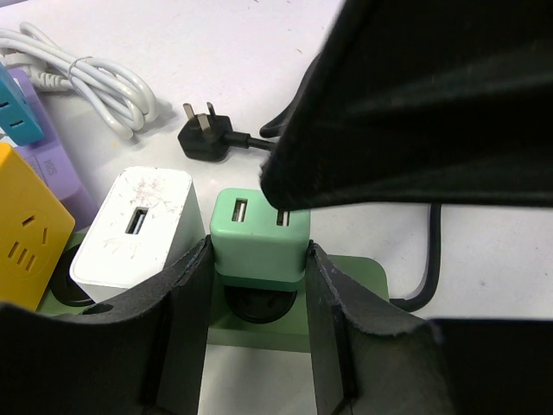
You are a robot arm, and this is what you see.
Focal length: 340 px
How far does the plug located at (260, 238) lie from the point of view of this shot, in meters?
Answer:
0.131 m
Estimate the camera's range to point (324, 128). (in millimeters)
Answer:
76 mm
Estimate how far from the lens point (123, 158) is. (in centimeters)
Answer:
26.1 cm
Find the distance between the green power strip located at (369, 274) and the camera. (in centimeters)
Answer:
18.0 cm
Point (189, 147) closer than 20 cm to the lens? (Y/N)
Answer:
N
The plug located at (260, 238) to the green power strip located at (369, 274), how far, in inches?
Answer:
3.1 in
